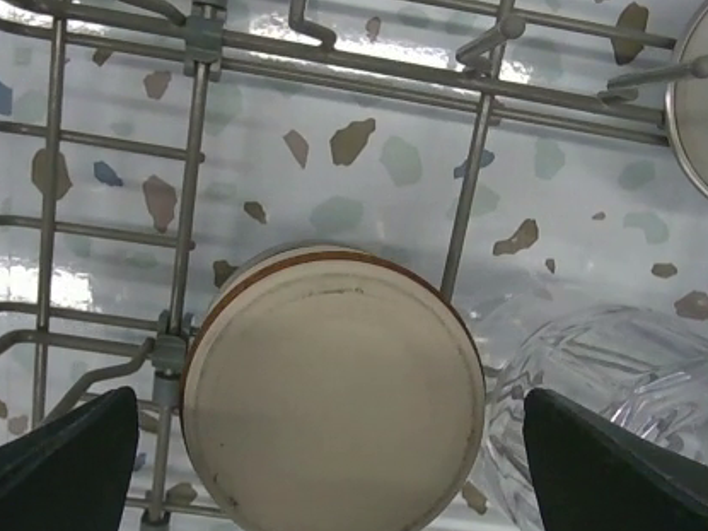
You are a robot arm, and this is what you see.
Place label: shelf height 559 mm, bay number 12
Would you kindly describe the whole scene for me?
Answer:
The photo looks down at a grey wire rack over a shiny pale surface with brown, green and blue speckles. A round beige item with a brown edge sits near the middle, with a clear, faceted item to its right and part of another round item at the top right. Two dark gripper fingers reach in from the bottom corners.
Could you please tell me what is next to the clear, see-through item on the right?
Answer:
A round beige item with a brown rim is next to it.
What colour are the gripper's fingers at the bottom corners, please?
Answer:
The gripper's fingers are black.
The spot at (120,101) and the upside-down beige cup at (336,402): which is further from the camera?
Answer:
spot at (120,101)
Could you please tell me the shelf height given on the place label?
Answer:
The shelf height on the label is 559 mm.
